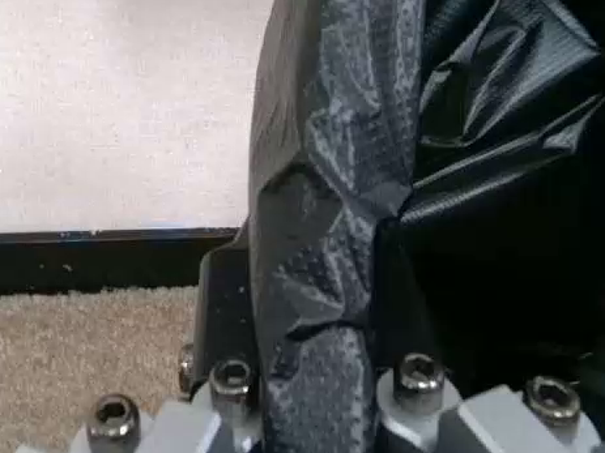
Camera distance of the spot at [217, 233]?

24.1 inches

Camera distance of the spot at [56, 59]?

19.5 inches

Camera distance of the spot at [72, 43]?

19.4 inches

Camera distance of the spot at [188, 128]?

22.0 inches

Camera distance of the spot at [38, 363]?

21.6 inches

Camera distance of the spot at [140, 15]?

19.5 inches

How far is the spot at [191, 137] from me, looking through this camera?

22.2 inches

